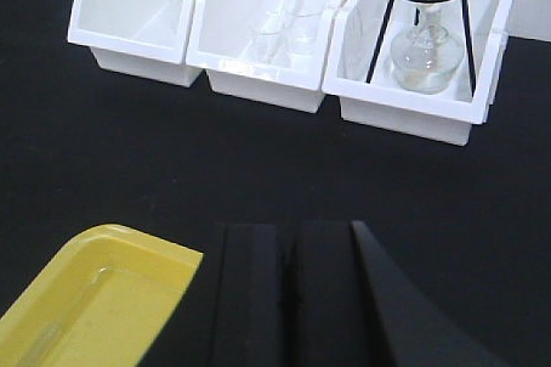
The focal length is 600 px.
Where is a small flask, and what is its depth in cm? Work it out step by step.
Position in the image: (426, 54)
Edges: (402, 31), (454, 71)
Size in the image = √((454 - 402)² + (71 - 31)²) = 66 px
True size ≈ 7.1 cm
Distance = focal length × true size / size in the image = 600 × 7.1 / 66 = 64.5 cm
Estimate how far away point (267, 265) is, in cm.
9.7
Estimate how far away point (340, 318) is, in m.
0.088
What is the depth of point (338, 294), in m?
0.093
